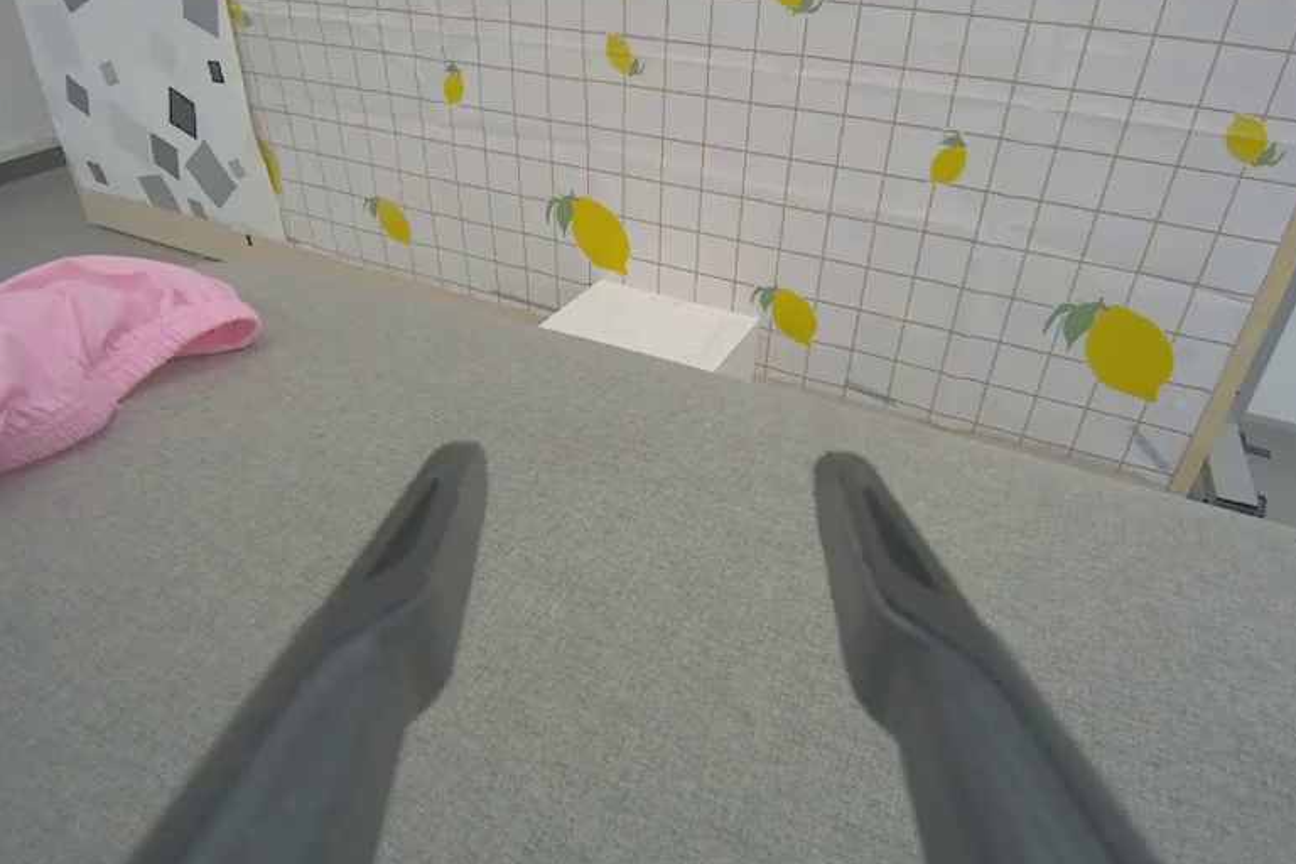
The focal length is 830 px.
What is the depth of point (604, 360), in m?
0.444
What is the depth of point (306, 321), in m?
0.484
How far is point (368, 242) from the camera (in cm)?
115.9
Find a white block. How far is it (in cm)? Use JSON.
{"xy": [645, 323], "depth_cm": 91.4}
